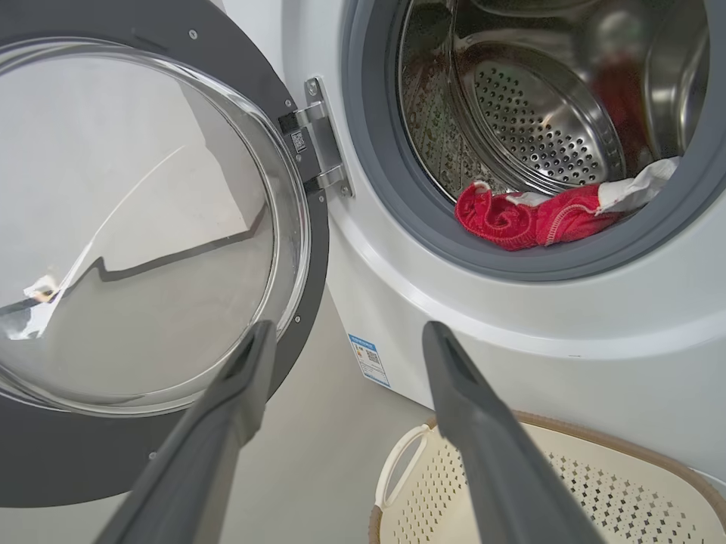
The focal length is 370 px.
the door hinge at (x=319, y=143) distance from viewpoint	45.8 cm
viewer distance to the clothes at (x=519, y=216)	43.2 cm
true distance the clothes at (x=519, y=216) to the grey gasket at (x=383, y=188)	15.6 cm
